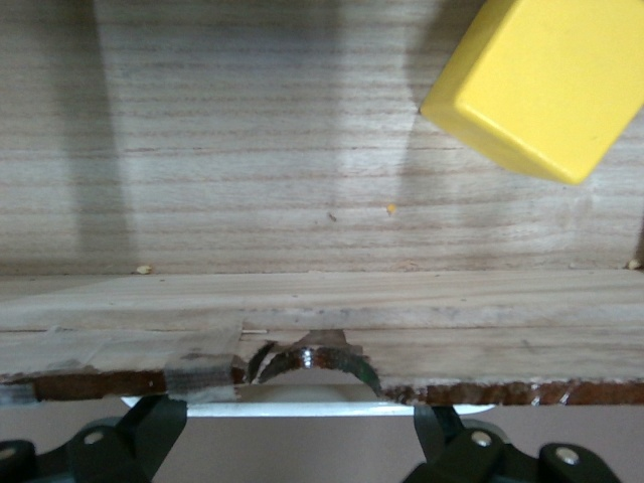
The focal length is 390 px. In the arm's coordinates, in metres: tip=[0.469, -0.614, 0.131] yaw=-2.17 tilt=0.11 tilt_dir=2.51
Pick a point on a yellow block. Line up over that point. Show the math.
Yellow block: pixel (539, 88)
Going straight down, the gripper lands at: (301, 384)
Offset right in the picture ≈ 0.080 m
Offset up in the picture ≈ 0.117 m
Picture right, in the arm's axes = (cos(yaw), sin(yaw)) = (cos(-2.17), sin(-2.17)) = (-0.564, -0.826)
Picture up, in the arm's axes = (-sin(yaw), cos(yaw)) = (0.826, -0.564)
Move = offset right * picture right + offset up * picture up = 0.080 * (-0.564, -0.826) + 0.117 * (0.826, -0.564) = (0.052, -0.132) m
Target = tip + move = (0.469, -0.614) + (0.052, -0.132) = (0.521, -0.746) m
Distance to move = sqrt(0.052^2 + (-0.132)^2) = 0.142 m
Already lined up (within 0.02 m)? 0.142 >= 0.02, so no
